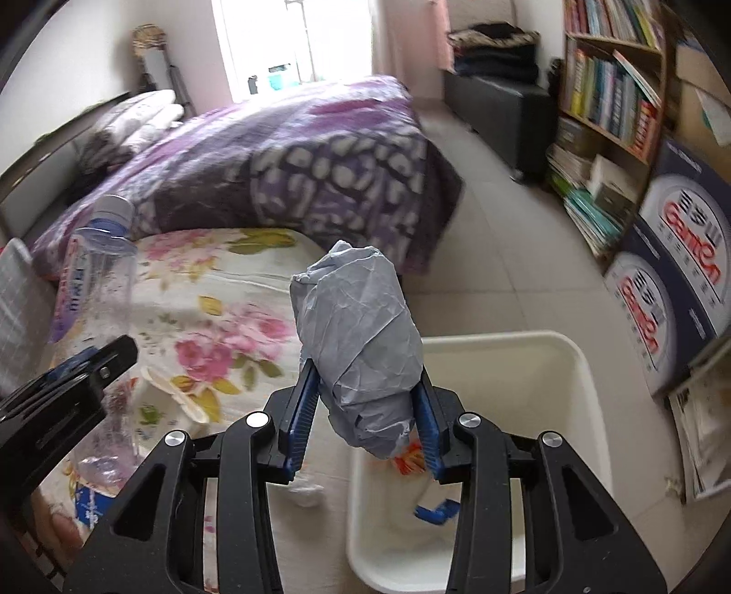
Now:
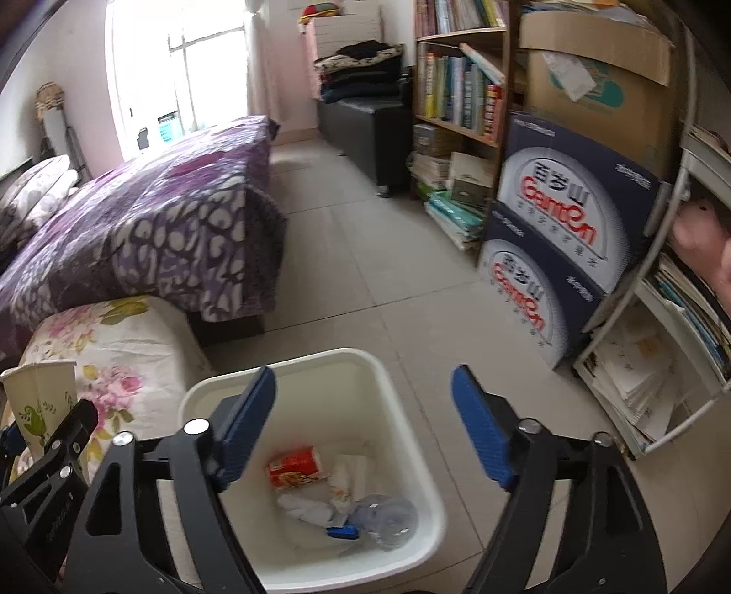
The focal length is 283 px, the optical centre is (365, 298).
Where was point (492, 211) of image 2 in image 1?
[633, 225]
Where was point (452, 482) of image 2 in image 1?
hidden
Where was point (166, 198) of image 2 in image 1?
[325, 131]
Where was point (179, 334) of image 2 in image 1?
hidden
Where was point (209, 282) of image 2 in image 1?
[379, 228]
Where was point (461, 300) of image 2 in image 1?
[589, 305]
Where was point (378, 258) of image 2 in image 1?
[517, 244]
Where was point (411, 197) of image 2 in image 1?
[543, 188]
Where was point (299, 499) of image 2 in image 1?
[422, 478]
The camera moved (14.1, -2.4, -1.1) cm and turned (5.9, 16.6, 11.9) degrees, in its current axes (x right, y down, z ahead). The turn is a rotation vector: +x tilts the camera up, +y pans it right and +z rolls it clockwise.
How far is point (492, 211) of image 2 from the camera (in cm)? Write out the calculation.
Same point in image 1: (633, 225)
Lens distortion: too large to triangulate
Depth ~ 63.1 cm
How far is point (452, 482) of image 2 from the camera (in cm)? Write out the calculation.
Same point in image 1: hidden, so can't triangulate
Depth ~ 39.9 cm
